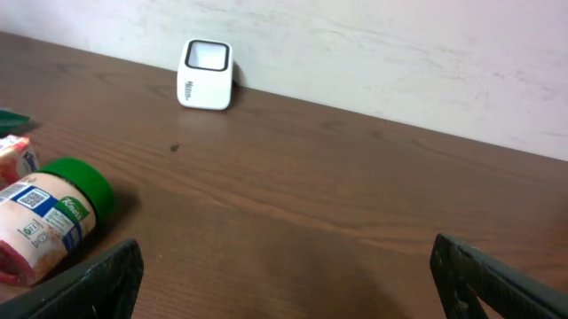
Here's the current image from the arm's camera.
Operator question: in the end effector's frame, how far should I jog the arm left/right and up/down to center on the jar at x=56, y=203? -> left 16.8 cm, then down 4.7 cm
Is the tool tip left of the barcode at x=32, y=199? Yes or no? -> no
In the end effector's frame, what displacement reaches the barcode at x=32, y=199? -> left 17.8 cm, then down 4.0 cm, then forward 9.9 cm
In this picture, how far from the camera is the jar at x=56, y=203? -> 21.2 cm
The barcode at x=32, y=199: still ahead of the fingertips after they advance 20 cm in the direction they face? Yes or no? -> no
